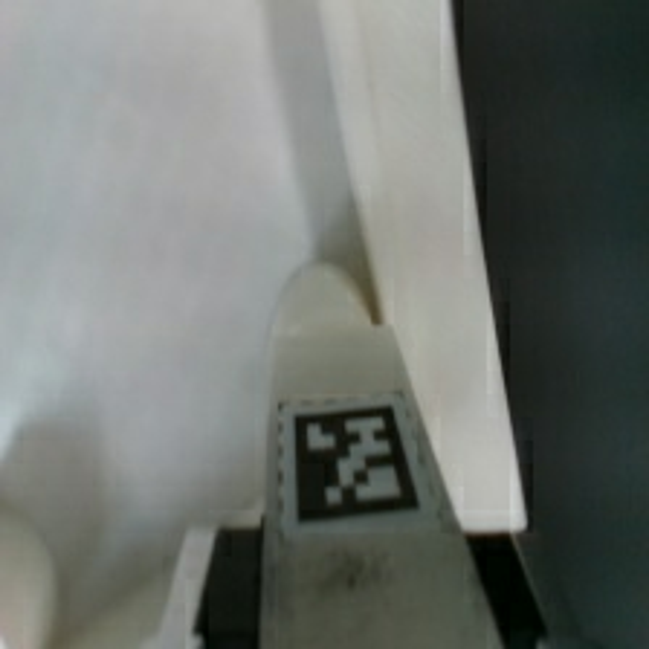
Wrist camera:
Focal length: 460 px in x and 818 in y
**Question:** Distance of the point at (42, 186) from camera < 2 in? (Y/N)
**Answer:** N

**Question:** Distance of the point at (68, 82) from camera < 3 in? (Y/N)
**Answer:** N

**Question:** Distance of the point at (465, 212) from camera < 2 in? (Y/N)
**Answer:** N

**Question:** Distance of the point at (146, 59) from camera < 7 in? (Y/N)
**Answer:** Y

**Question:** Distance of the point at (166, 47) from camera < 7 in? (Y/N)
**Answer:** Y

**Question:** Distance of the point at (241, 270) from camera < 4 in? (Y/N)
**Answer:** N

